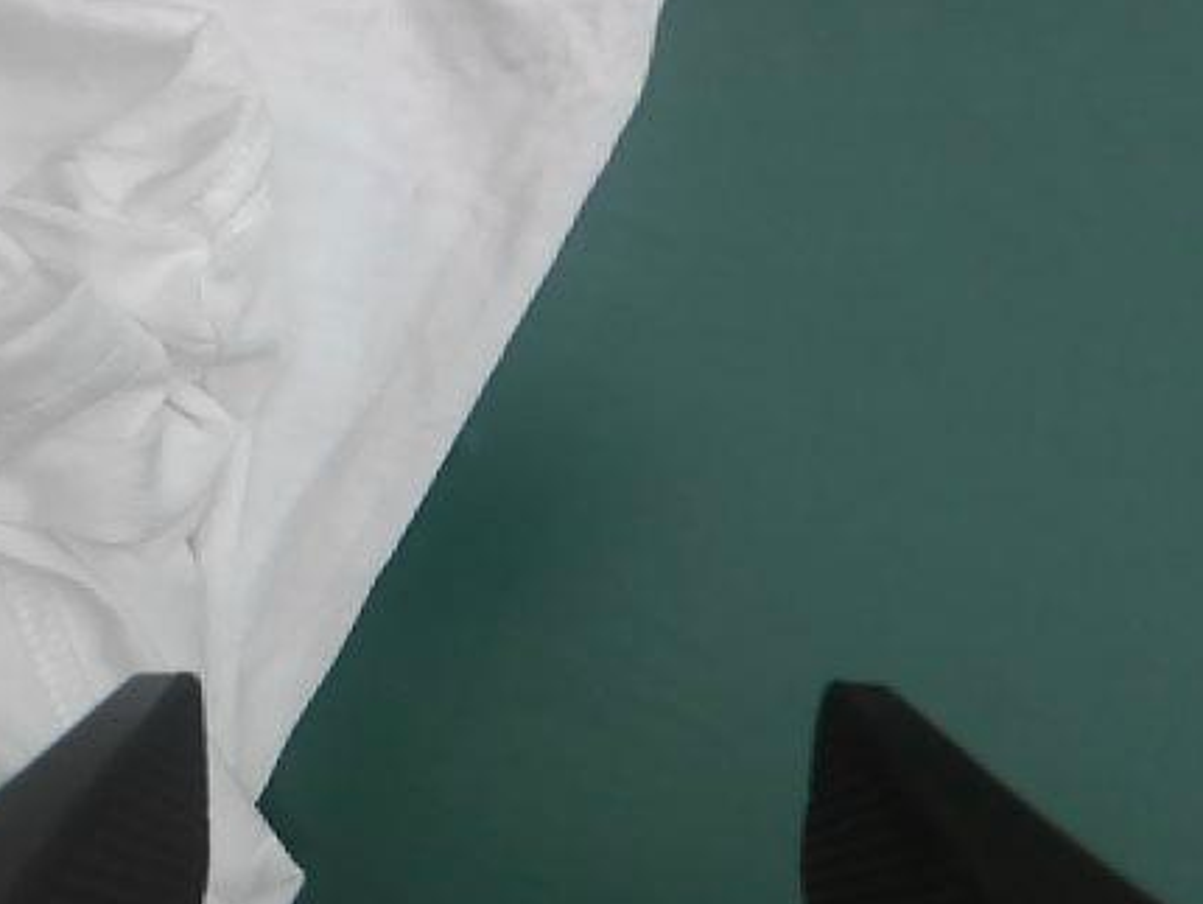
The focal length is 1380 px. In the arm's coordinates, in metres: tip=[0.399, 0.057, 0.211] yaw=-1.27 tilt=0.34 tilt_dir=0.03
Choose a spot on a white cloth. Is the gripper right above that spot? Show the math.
White cloth: at (121, 163)
Spot straight below the gripper: (434, 562)
Gap right in the picture ≈ -0.053 m
Gap up in the picture ≈ 0.067 m
Picture right, in the arm's axes = (cos(yaw), sin(yaw)) = (cos(-1.27), sin(-1.27)) = (0.296, -0.955)
Picture up, in the arm's axes = (-sin(yaw), cos(yaw)) = (0.955, 0.296)
Move = gap right · picture right + gap up · picture up = -0.053 · (0.296, -0.955) + 0.067 · (0.955, 0.296) = (0.048, 0.070) m
Goal = tip + move = (0.399, 0.057) + (0.048, 0.070) = (0.447, 0.127) m
Distance to move = √(0.048² + 0.070²) = 0.085 m
Lined up (within 0.02 m)? 0.085 ≥ 0.02, so no
